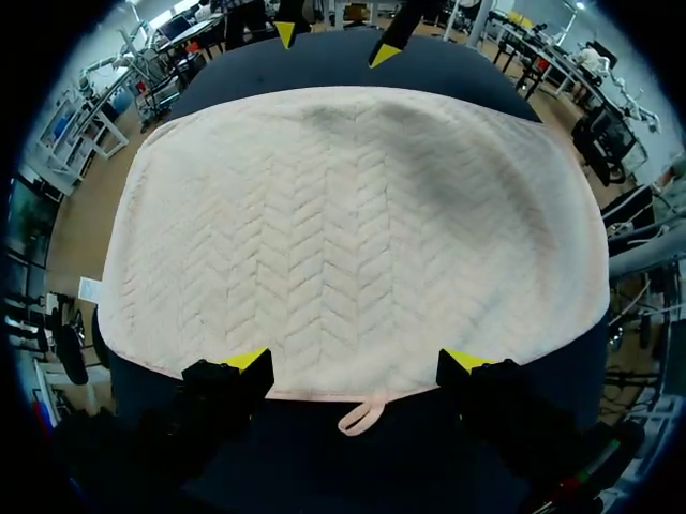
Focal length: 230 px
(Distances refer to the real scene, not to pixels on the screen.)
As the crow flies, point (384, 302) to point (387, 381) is 5.7 cm.
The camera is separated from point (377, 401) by 13.8 cm.
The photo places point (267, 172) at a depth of 18.4 cm.
